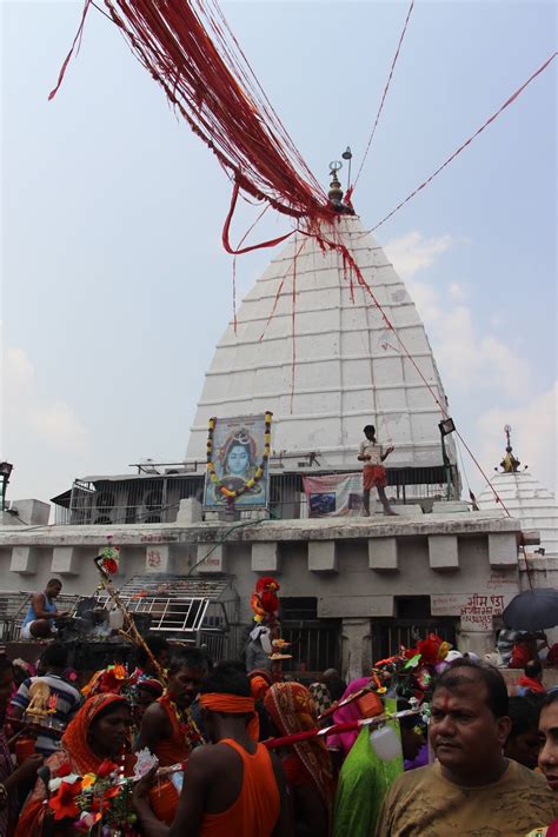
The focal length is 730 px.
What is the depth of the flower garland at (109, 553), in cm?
655.5
